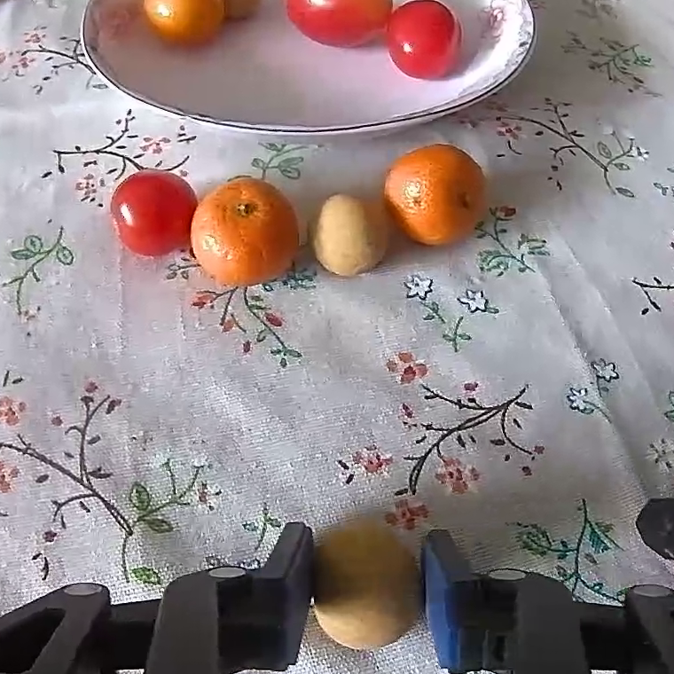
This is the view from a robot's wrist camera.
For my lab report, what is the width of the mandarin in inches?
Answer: about 1.3 inches
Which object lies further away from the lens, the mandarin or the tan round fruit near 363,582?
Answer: the mandarin
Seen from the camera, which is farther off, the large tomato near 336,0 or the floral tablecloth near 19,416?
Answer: the large tomato
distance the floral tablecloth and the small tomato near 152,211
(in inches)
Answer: about 2.9 inches
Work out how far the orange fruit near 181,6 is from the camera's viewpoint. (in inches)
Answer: about 8.9 inches
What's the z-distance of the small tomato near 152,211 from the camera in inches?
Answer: about 7.4 inches
